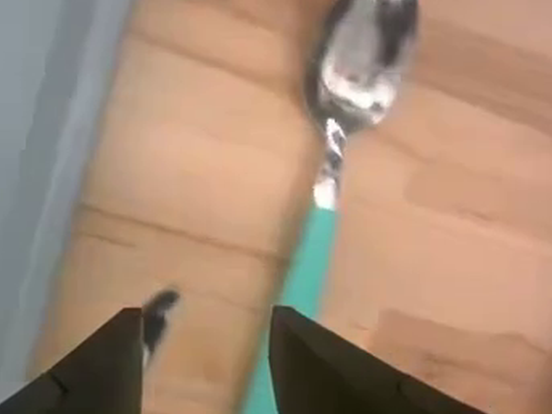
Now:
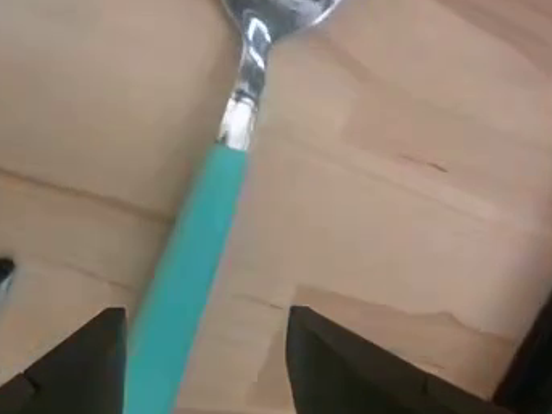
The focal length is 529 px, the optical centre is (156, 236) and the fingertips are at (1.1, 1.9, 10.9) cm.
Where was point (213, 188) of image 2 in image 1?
[313, 238]
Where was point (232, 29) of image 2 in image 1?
[317, 132]
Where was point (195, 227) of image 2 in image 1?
[303, 267]
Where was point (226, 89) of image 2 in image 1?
[315, 169]
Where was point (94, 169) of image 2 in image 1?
[233, 228]
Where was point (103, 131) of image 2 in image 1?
[238, 201]
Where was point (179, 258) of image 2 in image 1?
[296, 287]
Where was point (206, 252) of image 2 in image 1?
[315, 282]
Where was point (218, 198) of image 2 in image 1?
[317, 245]
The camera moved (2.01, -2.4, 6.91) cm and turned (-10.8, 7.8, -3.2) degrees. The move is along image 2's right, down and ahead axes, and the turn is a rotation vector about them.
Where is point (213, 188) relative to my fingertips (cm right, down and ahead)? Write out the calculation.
In image 1: (313, 238)
Lens distortion: small
Corrected for the turn = (313, 238) rotated by (10.8, -7.8, 3.2) degrees = (241, 145)
Disparity in y = 145 − 188 = -43 px
Pixels from centre = 145 − 236 = -91 px
Depth = (focal length × move down − pixels from centre × move ahead) ÷ disparity = (529 × (-2.4) − (-91) × 6.91) ÷ (-43) = (-1269.6 − (-628.81)) ÷ (-43) = -640.79 ÷ (-43) = 14.9 cm
Right of the camera = (x − centre x) × depth ÷ focal length = (213 − 156) × 14.9 ÷ 529 = 1.6 cm
Down from the camera = (y − centre y) × depth ÷ focal length = (188 − 236) × 14.9 ÷ 529 = -1.4 cm
Offset = (right, down, depth) − fingertips = (1.6, -1.4, 14.9) − (1.1, 1.9, 10.9) = (0.5, -3.3, 4.0) cm
Would closing now pinch that exact spot? no
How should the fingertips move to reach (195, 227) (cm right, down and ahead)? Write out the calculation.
In image 1: (303, 267)
Lens distortion: small
Corrected for the turn = (303, 267) rotated by (10.8, -7.8, 3.2) degrees = (229, 173)
Disparity in y = 173 − 227 = -54 px
Pixels from centre = 173 − 236 = -63 px
Depth = (focal length × move down − pixels from centre × move ahead) ÷ disparity = (529 × (-2.4) − (-63) × 6.91) ÷ (-54) = (-1269.6 − (-435.33)) ÷ (-54) = -834.27 ÷ (-54) = 15.4 cm
Right of the camera = (x − centre x) × depth ÷ focal length = (195 − 156) × 15.4 ÷ 529 = 1.1 cm
Down from the camera = (y − centre y) × depth ÷ focal length = (227 − 236) × 15.4 ÷ 529 = -0.3 cm
Offset = (right, down, depth) − fingertips = (1.1, -0.3, 15.4) − (1.1, 1.9, 10.9) = (0.0, -2.2, 4.5) cm
Would closing now pinch that exact spot? no
